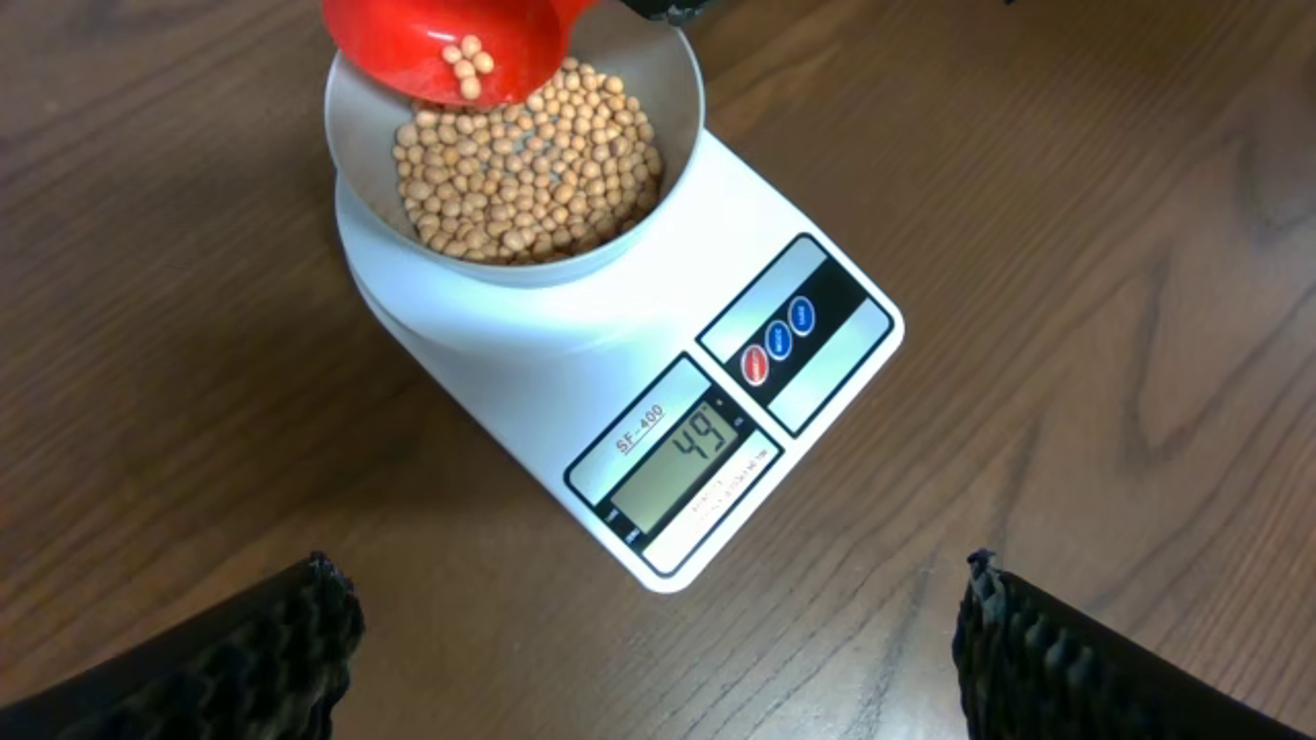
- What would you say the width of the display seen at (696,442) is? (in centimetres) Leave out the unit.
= 1.9
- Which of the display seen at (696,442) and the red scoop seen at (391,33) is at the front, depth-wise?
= red scoop
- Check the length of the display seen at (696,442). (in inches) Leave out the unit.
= 2.0
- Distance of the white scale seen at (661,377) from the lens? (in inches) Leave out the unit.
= 10.1
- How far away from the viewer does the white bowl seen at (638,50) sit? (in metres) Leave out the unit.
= 0.242
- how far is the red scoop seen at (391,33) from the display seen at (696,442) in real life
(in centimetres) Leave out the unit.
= 16.6
